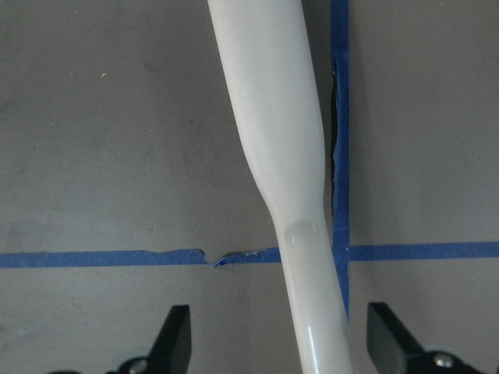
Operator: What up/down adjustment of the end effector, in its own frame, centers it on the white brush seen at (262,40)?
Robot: Up 12.0 centimeters.
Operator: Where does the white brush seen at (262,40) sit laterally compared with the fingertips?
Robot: Left 0.7 centimeters.
